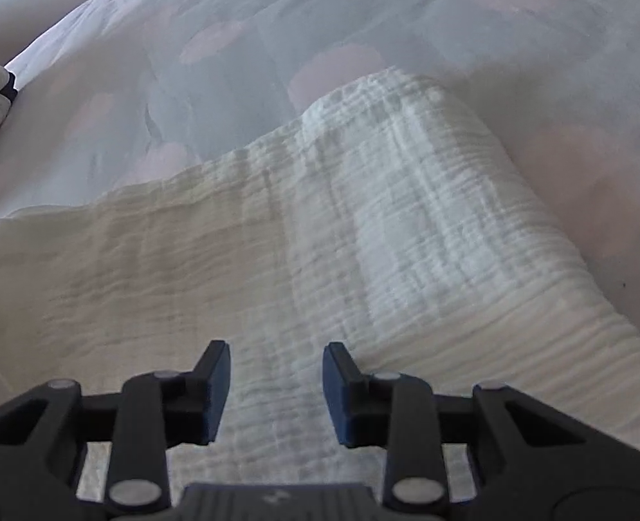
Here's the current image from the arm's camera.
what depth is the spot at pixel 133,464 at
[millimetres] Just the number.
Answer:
63
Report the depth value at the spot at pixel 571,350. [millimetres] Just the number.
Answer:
123
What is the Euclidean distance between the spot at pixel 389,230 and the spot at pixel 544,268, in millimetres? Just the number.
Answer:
66
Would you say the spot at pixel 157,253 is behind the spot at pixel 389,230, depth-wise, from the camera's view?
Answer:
yes
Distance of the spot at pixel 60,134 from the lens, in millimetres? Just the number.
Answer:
462
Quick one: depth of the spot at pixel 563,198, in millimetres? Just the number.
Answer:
198
